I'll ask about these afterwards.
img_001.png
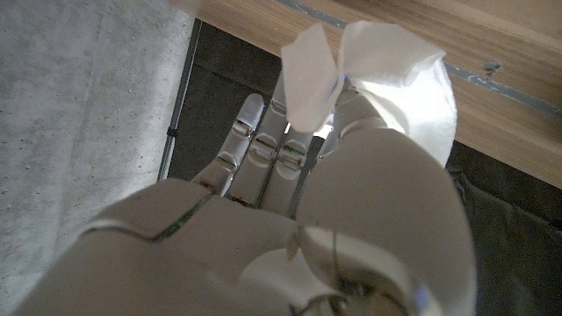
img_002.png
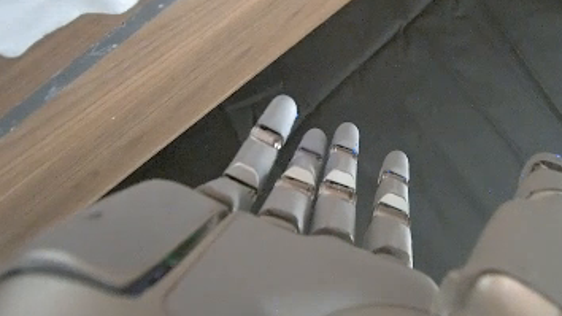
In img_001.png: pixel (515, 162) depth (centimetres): 40.0
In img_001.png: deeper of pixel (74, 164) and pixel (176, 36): pixel (176, 36)
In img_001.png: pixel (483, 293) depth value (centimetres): 47.1
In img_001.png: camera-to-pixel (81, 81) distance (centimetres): 43.3
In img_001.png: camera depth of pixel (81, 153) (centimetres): 49.9
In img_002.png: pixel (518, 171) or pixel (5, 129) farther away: pixel (518, 171)
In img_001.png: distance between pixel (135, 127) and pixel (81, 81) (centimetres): 18.1
